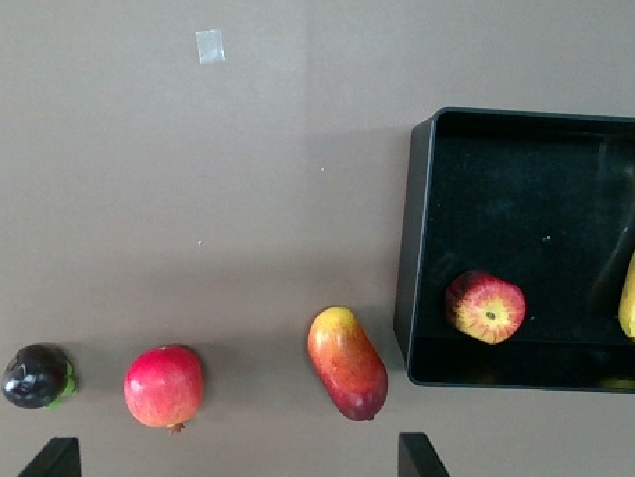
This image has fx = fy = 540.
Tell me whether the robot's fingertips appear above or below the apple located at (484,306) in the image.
The robot's fingertips appear below the apple located at (484,306) in the image.
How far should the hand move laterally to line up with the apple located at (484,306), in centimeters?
Around 20.4 centimeters to the right.
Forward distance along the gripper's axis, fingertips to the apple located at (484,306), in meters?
Around 0.339 meters forward.
